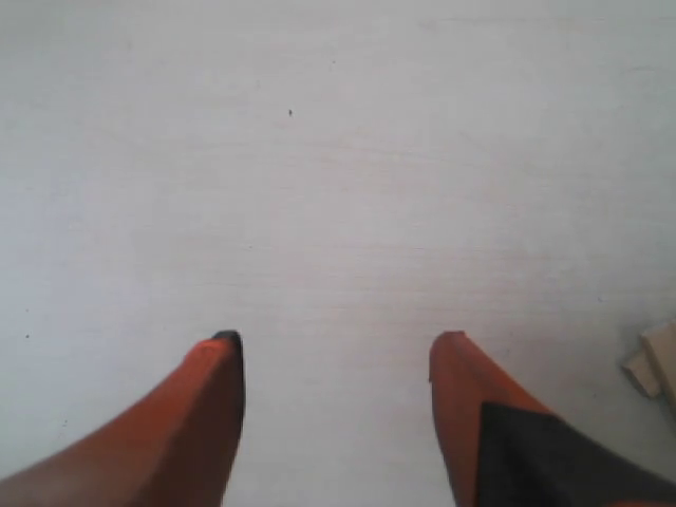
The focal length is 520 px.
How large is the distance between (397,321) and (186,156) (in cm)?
12.3

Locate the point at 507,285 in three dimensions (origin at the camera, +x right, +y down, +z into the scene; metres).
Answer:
(0.080, 0.026, 0.243)

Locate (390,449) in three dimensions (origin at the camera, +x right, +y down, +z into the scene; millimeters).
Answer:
(24, 96, 228)

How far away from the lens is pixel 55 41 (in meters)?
0.24

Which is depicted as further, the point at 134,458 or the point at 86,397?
the point at 86,397

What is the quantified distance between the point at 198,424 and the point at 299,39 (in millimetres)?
208

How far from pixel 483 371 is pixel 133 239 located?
18.1 cm

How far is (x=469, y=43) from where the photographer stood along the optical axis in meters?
0.26

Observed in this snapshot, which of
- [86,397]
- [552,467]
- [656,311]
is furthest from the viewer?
[656,311]

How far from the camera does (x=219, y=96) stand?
0.804 feet

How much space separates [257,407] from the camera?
22.7 centimetres

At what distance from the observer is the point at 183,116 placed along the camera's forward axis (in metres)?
0.24

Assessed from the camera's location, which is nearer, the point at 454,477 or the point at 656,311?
the point at 454,477

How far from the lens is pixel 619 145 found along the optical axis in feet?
0.85

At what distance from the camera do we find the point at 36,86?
23.8 centimetres

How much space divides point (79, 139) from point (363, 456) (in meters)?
0.19

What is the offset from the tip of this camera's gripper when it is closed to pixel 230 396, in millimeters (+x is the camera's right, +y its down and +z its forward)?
(-23, 2, -15)

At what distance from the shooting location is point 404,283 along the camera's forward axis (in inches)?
9.41

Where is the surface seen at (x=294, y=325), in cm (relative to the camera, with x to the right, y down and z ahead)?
(-1.9, 4.3, 23.3)

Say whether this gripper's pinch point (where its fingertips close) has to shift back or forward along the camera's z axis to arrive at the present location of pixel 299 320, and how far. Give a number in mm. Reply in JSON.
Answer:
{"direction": "forward", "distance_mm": 114}

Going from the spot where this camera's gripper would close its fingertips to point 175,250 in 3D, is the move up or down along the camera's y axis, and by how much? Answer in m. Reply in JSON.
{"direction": "up", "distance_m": 0.023}

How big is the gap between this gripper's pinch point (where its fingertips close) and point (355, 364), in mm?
116

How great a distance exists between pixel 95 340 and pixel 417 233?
0.492ft

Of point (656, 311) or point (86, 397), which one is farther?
point (656, 311)

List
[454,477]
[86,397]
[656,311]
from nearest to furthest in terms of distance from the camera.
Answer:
[454,477], [86,397], [656,311]

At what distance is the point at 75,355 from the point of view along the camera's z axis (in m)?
0.22

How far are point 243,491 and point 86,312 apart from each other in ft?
0.34
